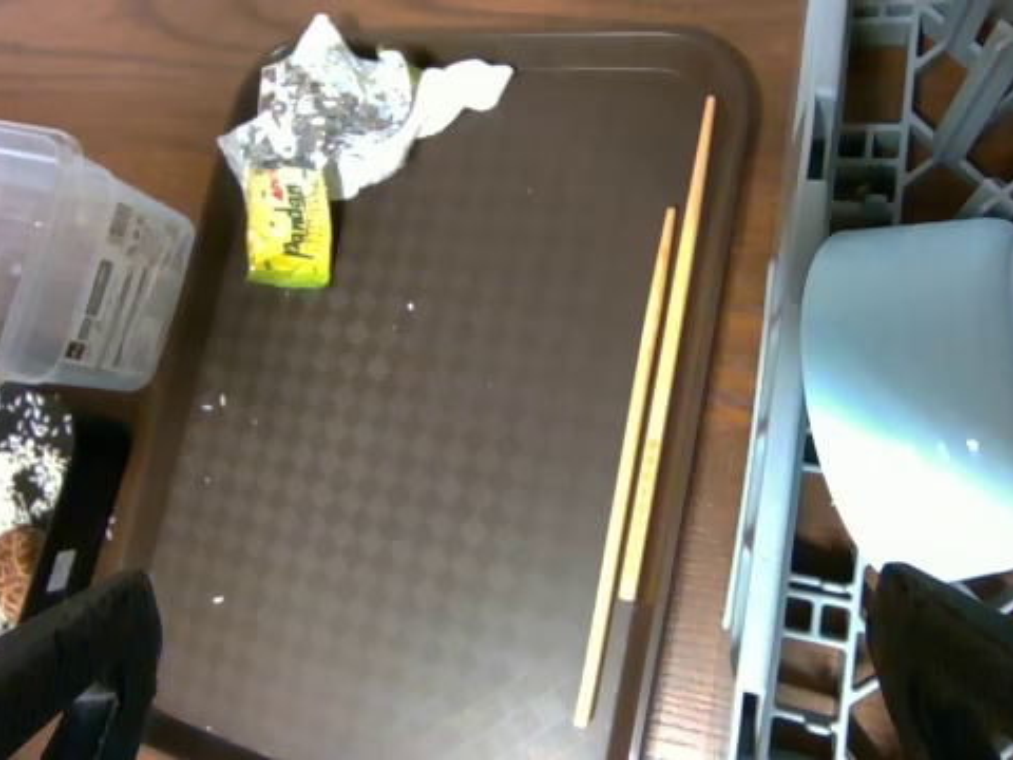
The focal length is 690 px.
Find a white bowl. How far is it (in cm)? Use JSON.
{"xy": [957, 423], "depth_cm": 17.2}
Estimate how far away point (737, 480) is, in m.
0.300
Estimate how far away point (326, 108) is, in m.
0.366
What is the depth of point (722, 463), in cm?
30.3
